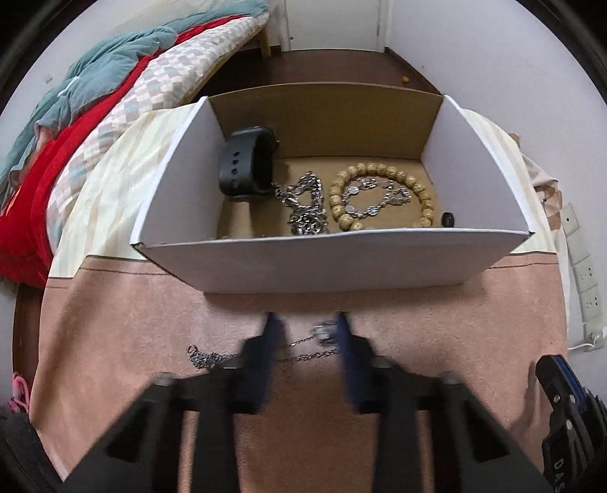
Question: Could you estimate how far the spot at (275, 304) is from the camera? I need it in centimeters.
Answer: Looks like 13.6 centimeters.

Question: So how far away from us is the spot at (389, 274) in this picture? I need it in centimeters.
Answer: 11.0 centimeters or so.

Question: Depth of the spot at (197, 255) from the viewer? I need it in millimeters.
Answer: Estimated at 84 millimeters.

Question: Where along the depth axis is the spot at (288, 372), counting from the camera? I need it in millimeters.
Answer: It's 120 millimeters away.

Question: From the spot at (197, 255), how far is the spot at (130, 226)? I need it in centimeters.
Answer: approx 12.6 centimeters

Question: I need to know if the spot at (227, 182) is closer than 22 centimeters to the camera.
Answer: Yes

